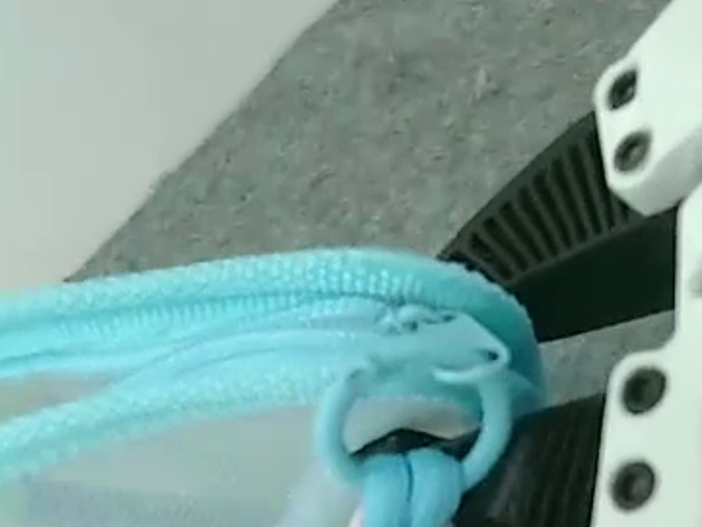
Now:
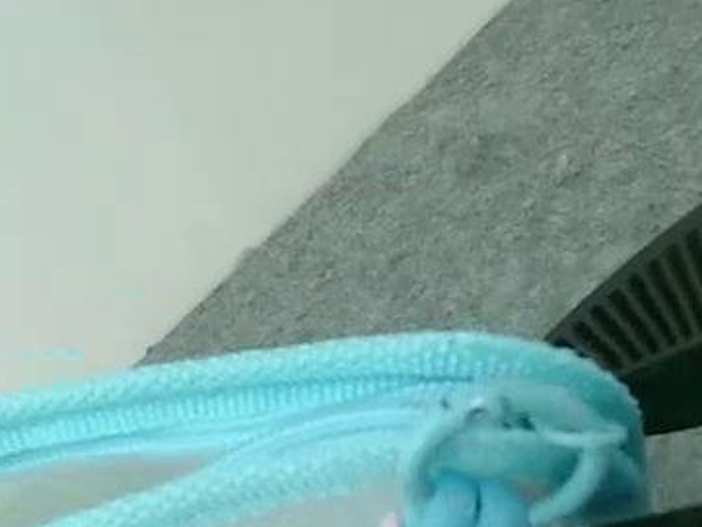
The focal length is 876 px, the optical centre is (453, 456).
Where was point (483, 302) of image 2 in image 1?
[405, 224]
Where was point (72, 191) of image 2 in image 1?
out of view
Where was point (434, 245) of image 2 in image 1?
[355, 167]
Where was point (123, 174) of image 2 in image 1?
[26, 96]
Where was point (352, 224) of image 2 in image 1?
[270, 146]
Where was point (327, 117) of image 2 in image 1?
[239, 34]
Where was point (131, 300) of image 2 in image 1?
[43, 230]
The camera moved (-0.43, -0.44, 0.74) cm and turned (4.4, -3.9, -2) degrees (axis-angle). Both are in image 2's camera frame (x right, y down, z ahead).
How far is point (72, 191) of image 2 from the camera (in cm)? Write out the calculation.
In image 1: out of view, so can't triangulate
Depth by eye ≈ 42.5 cm
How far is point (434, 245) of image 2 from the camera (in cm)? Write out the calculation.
In image 1: (355, 167)
Lens distortion: small
With the camera's turn undone = (355, 167) rotated by (-4.4, 3.9, 2) degrees = (425, 239)
Parallax in x = 425 - 434 = -9 px, too small to triangulate
Depth by eye ≈ 42.9 cm
